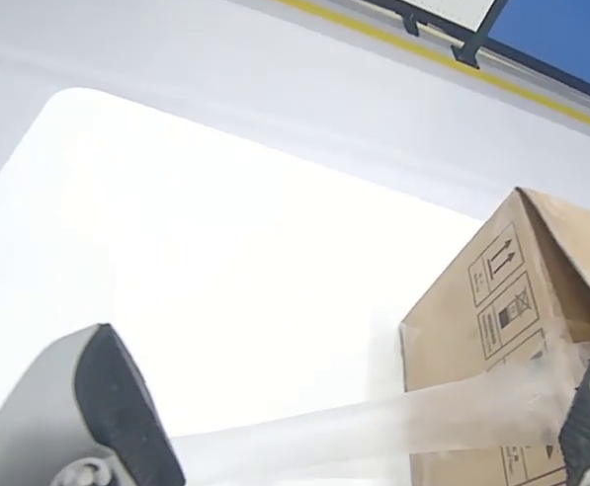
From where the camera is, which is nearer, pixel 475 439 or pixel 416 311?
pixel 475 439

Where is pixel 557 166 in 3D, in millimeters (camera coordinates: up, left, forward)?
(346, -1155, 2045)

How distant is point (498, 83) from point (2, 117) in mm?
2052

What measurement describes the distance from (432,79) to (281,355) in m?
2.05

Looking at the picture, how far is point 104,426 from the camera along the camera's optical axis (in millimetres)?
88

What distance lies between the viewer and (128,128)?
1.499ft

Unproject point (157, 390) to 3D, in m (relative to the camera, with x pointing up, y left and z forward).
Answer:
(-0.096, 0.090, 0.306)

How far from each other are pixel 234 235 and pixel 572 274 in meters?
0.26

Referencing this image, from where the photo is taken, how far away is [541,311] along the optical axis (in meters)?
0.23

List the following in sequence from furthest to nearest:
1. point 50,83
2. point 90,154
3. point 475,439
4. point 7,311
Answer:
point 50,83, point 90,154, point 7,311, point 475,439

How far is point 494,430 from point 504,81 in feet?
8.32

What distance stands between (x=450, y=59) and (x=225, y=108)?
127.0cm

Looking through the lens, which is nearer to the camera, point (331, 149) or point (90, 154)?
point (90, 154)

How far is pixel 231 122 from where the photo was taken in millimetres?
1536

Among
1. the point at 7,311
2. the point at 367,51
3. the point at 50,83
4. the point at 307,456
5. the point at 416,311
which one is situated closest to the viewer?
the point at 307,456

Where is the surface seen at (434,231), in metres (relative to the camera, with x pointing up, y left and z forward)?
(0.012, -0.146, 0.494)

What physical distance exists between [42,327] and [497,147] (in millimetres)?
1990

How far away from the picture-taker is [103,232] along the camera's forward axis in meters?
0.38

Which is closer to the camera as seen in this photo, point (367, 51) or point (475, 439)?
point (475, 439)

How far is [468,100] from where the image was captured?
2145 mm

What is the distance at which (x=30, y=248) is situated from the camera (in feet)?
1.15

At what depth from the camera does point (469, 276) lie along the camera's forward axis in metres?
0.30

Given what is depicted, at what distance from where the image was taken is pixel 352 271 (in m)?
0.42
